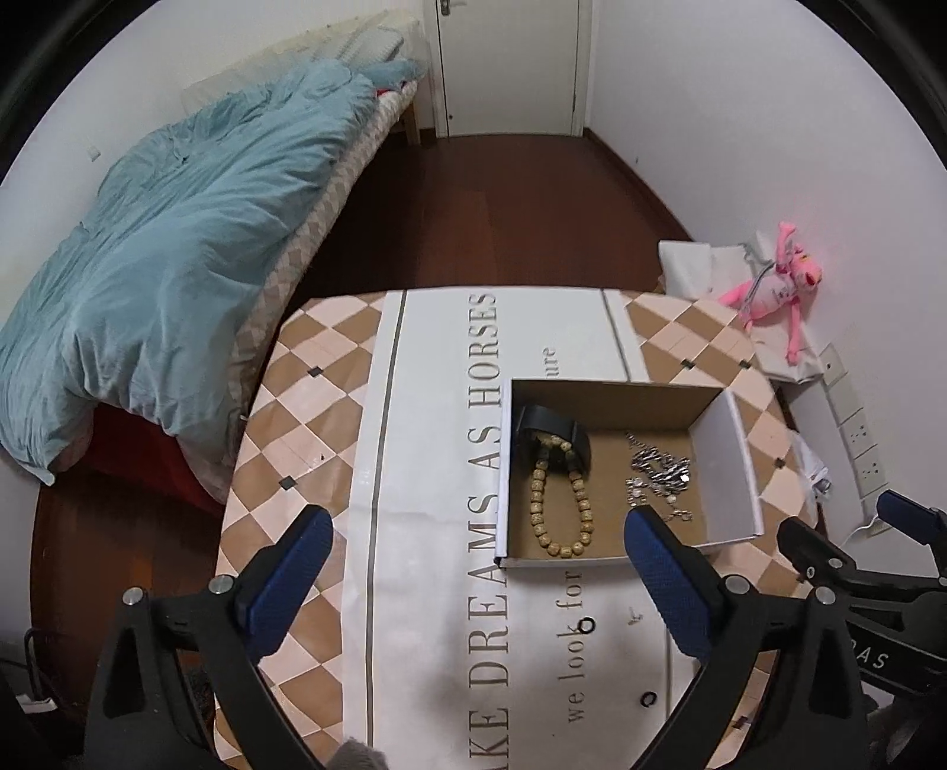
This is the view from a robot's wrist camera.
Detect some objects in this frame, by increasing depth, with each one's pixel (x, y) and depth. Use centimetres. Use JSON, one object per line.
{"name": "black watch", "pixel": [531, 420], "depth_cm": 23.5}
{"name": "cardboard box", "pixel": [703, 424], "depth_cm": 26.1}
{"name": "silver chain jewelry", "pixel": [666, 475], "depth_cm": 26.7}
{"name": "wooden bead bracelet", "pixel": [547, 442], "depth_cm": 27.6}

